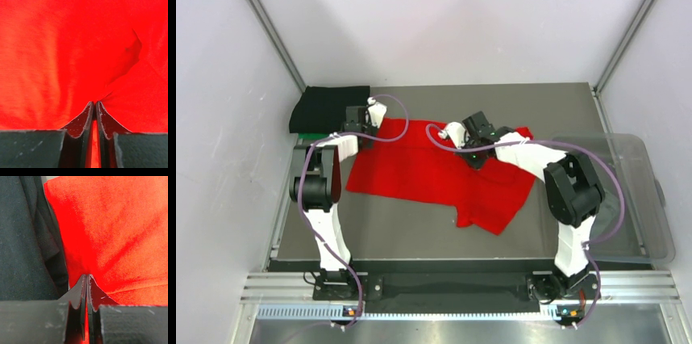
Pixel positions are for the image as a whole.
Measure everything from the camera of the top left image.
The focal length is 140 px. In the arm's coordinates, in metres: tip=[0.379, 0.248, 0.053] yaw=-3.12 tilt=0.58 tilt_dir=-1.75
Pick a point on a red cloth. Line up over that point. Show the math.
Red cloth: at (98, 70)
Spot straight below the gripper: (91, 92)
Error right in the image: about 0.008 m
Error up in the image: about 0.030 m
Image right, in the arm's axes = (cos(yaw), sin(yaw)) = (cos(-3.12), sin(-3.12)) = (-1.000, -0.022)
Image up, in the arm's axes = (-sin(yaw), cos(yaw)) = (0.022, -1.000)
Move = error right * image right + error up * image up = 0.008 * (-1.000, -0.022) + 0.030 * (0.022, -1.000) = (-0.007, -0.030) m
New position = tip + move = (0.379, 0.248) + (-0.007, -0.030) = (0.372, 0.218) m
Length of the move = sqrt((-0.007)^2 + (-0.030)^2) = 0.031 m
Lined up before the move (within 0.02 m)? 0.031 >= 0.02, so no
